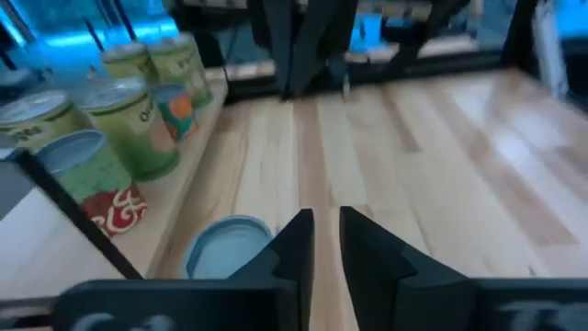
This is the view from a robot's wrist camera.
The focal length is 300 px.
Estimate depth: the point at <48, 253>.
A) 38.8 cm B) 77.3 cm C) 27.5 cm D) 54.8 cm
C)

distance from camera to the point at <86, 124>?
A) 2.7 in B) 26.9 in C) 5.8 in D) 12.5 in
D)

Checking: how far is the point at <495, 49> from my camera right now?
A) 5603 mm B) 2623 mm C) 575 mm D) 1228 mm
C)

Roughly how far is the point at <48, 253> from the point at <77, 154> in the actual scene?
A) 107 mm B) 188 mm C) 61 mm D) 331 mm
A)

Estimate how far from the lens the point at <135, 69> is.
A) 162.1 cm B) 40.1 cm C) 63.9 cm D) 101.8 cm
B)

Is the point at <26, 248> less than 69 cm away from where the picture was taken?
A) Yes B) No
A)

